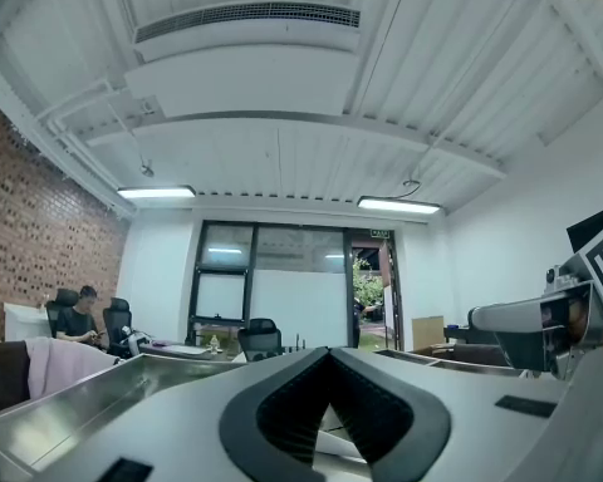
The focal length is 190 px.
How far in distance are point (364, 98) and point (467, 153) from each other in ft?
5.132

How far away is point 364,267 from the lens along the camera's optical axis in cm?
348.8

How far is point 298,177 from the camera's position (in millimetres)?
2775

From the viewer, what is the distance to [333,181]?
2.806 meters

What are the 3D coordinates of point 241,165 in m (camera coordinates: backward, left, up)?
(-2.545, 0.837, 1.048)

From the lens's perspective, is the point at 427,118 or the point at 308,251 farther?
the point at 308,251

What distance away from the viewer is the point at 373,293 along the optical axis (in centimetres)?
333.8

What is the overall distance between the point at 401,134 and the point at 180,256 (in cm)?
359.9

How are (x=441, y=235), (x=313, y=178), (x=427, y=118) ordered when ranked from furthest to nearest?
(x=441, y=235) > (x=313, y=178) > (x=427, y=118)

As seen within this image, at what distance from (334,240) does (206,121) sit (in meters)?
2.723

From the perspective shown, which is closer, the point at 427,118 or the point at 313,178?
the point at 427,118

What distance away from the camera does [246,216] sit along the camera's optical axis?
346.4cm

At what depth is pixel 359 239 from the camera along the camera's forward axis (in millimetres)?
3637

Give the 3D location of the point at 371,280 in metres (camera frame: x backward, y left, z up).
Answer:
(-3.415, -1.331, -0.762)

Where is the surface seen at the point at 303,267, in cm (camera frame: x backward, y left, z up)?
(-332.9, -2.8, -47.7)

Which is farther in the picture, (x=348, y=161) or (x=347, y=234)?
(x=347, y=234)

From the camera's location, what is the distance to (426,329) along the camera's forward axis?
8.533ft

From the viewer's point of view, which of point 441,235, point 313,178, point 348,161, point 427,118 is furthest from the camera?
point 441,235

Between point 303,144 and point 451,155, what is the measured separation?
5.947 feet

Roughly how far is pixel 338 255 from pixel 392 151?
78.61 inches

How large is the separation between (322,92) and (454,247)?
357.3cm

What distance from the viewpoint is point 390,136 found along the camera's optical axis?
66.79 inches

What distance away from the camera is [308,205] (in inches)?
128.99
